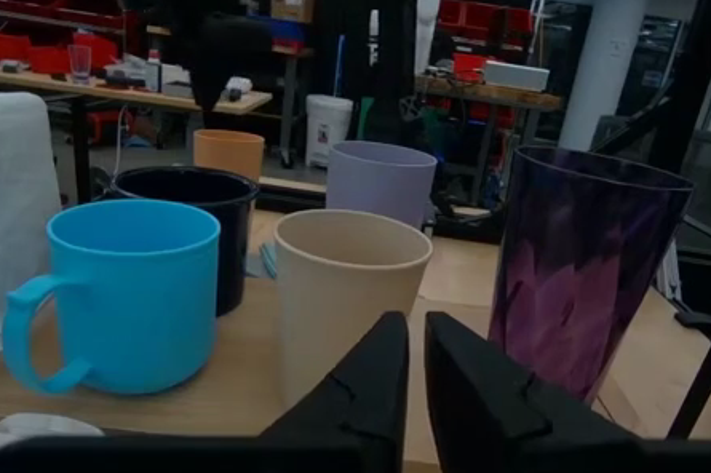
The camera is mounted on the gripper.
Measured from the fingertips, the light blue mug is 19 cm away.
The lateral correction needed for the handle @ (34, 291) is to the left.
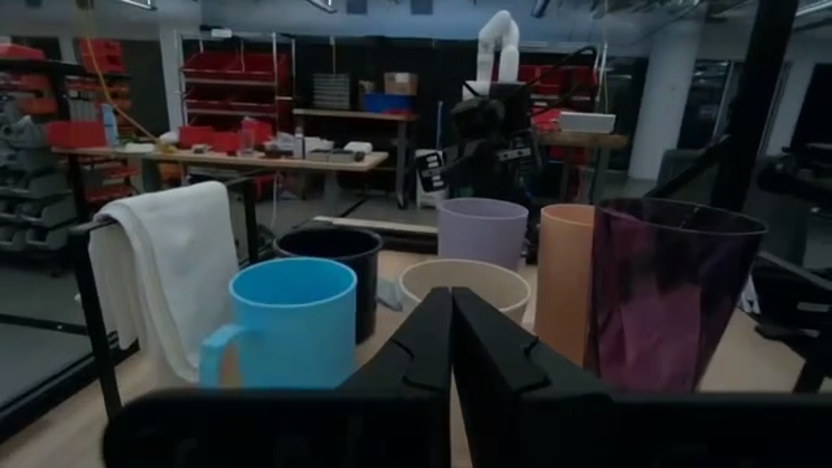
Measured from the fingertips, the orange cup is 27 cm away.
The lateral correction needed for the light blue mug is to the left.
